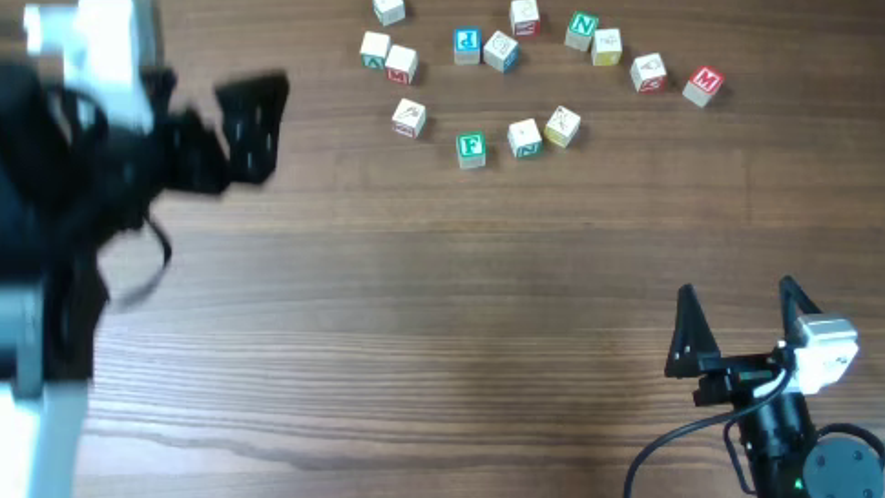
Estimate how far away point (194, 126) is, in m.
0.491
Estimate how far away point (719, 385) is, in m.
0.679
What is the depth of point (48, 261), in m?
0.409
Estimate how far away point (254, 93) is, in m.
0.512
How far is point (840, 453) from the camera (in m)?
0.592
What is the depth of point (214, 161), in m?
0.513
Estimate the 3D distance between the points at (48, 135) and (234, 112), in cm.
11.8
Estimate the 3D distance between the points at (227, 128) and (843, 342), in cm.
52.3
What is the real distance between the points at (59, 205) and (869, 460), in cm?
55.3
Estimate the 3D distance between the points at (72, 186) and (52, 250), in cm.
4.7
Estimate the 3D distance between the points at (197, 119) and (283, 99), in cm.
8.4
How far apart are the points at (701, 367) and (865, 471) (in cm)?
13.9
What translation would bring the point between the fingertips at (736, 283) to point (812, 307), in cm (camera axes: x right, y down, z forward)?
5.9, 2.0, -2.0
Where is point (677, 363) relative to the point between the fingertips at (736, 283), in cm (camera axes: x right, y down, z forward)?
-5.8, 6.9, -2.3
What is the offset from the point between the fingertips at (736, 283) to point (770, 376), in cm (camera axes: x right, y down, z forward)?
0.6, 7.5, -6.5
